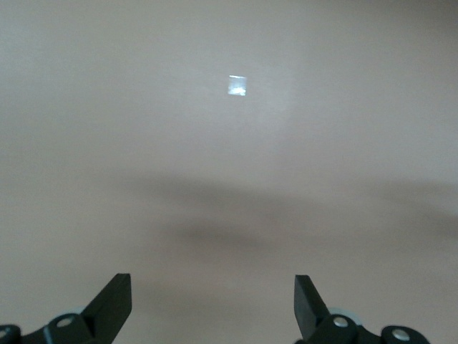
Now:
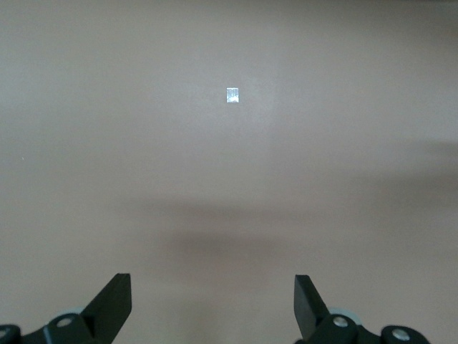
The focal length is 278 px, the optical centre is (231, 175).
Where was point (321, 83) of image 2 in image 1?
[352, 84]
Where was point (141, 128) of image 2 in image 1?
[117, 114]
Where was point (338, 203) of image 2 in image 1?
[351, 236]
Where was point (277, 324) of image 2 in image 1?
out of view
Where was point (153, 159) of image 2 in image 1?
[129, 155]
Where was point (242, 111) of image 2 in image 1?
[247, 108]
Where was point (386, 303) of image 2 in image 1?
out of view
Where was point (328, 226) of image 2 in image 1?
[336, 262]
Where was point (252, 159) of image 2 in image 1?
[252, 169]
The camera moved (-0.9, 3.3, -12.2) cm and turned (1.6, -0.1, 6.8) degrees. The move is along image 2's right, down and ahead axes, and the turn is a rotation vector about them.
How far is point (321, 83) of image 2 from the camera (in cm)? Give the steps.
In image 1: (352, 84)
Lens distortion: small
Corrected for the turn = (352, 84) rotated by (-1.6, 0.1, -6.8) degrees = (340, 79)
Shift in x = 340 − 321 = 19 px
Pixels from centre = 340 − 231 = 109 px
Depth = (focal length × move right − pixels from centre × move ahead) / shift = (278 × (-0.9) − 109 × (-12.2)) / 19 = (-250.2 − (-1329.8)) / 19 = 1079.6 / 19 = 56.8 cm
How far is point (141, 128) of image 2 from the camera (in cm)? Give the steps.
In image 1: (117, 114)
Lens distortion: small
Corrected for the turn = (117, 114) rotated by (-1.6, 0.1, -6.8) degrees = (112, 136)
Shift in x = 112 − 141 = -29 px
Pixels from centre = 112 − 231 = -119 px
Depth = (focal length × move right − pixels from centre × move ahead) / shift = (278 × (-0.9) − (-119) × (-12.2)) / (-29) = (-250.2 − 1451.8) / (-29) = -1702 / (-29) = 58.7 cm
